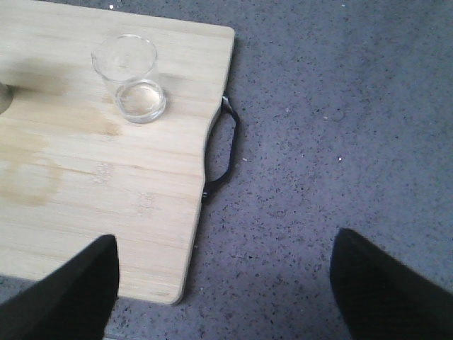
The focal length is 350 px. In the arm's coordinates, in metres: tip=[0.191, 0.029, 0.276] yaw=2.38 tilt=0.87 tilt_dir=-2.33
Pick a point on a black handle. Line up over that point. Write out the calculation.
Black handle: at (225, 149)
Where the gripper would land: (234, 311)
Gap right in the picture ≈ -0.002 m
Gap up in the picture ≈ 0.139 m
Picture right, in the arm's axes = (cos(yaw), sin(yaw)) = (cos(2.38), sin(2.38)) = (-0.724, 0.690)
Picture up, in the arm's axes = (-sin(yaw), cos(yaw)) = (-0.690, -0.724)
Move = gap right × picture right + gap up × picture up = -0.002 × (-0.724, 0.690) + 0.139 × (-0.690, -0.724) = (-0.094, -0.102) m
Target = tip + move = (0.191, 0.029) + (-0.094, -0.102) = (0.097, -0.073) m
Length of the move = √((-0.094)² + (-0.102)²) = 0.139 m
Lined up before the move (within 0.02 m)? 0.139 ≥ 0.02, so no
